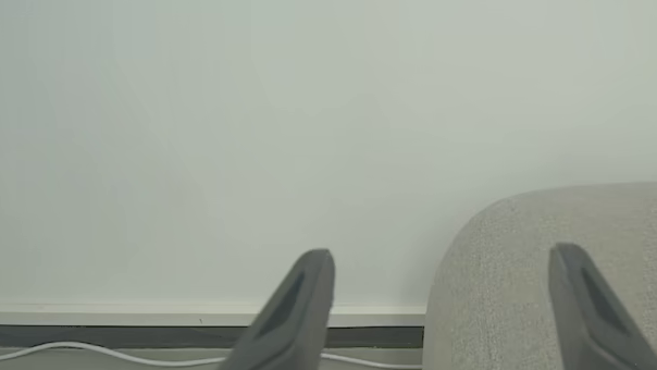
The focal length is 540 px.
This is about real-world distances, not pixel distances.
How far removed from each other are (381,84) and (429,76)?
0.05 m

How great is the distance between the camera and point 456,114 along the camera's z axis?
54.7 centimetres

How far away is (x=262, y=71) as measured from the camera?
21.91 inches

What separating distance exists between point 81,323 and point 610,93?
71.8 cm

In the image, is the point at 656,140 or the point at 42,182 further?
the point at 42,182

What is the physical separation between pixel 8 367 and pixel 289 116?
0.54 meters

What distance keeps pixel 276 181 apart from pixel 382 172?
0.12 metres

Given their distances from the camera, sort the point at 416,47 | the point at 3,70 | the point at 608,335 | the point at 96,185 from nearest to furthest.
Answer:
the point at 608,335
the point at 416,47
the point at 3,70
the point at 96,185

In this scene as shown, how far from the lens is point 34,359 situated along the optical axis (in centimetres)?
79.5

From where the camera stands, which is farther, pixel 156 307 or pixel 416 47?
pixel 156 307

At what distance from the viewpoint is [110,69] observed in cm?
58.2

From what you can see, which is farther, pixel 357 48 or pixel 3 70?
pixel 3 70

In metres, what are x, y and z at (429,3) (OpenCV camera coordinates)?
(0.091, -0.166, 0.493)

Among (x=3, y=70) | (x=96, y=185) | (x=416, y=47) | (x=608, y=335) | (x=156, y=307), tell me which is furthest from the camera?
(x=156, y=307)

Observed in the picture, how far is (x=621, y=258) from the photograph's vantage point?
313 mm

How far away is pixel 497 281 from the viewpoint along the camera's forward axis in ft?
1.12

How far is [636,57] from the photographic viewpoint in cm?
48.2

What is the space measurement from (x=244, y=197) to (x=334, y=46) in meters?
0.21

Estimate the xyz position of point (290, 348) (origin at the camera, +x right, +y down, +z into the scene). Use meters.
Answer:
(-0.006, 0.026, 0.085)

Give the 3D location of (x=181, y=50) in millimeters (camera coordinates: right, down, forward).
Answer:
(-138, -128, 559)

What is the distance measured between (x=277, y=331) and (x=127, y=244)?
0.66 metres

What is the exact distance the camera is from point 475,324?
32.5 cm

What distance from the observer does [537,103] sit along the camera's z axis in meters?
0.53
